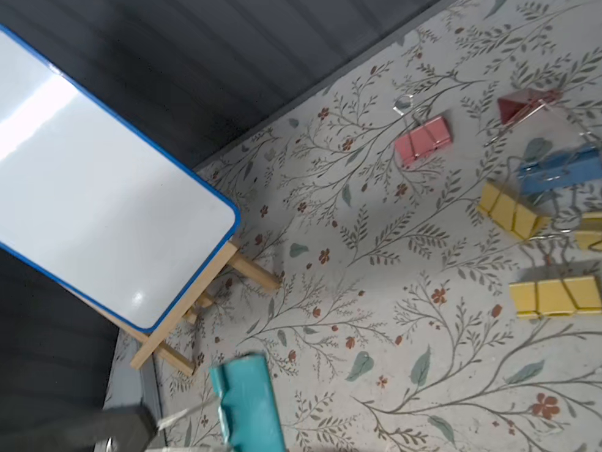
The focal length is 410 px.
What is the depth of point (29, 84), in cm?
39.6
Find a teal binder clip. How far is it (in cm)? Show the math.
Pixel: (249, 421)
Edge pixels: (220, 424), (276, 412)
Span in the image = sqrt((276 - 220)^2 + (424 - 412)^2) = 57 px
Actual span: about 2.6 cm
Distance = focal length * actual span / span in the image = 410 * 2.6 / 57 = 18.7 cm
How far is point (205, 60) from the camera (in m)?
0.595
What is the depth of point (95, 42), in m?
0.584
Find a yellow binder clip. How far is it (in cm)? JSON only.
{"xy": [560, 296], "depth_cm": 28.2}
